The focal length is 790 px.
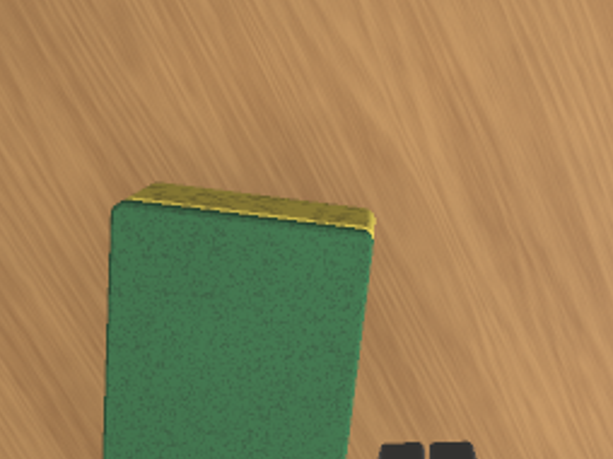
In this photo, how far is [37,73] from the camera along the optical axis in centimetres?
23.2

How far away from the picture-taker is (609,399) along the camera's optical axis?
0.237 m

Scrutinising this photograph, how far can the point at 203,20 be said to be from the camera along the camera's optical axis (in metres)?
0.225

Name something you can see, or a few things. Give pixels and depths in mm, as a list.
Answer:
- sponge [228, 370]: 209 mm

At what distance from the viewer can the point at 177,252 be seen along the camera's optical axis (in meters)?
0.203

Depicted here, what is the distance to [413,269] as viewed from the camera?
234 millimetres

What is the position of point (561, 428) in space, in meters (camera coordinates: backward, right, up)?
(-0.241, 0.081, -0.063)

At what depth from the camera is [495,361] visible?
23.8cm

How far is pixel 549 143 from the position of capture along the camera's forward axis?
22.2cm

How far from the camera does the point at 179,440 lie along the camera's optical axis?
8.46 inches

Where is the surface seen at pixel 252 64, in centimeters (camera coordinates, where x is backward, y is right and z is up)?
(-22.6, -1.5, 4.6)
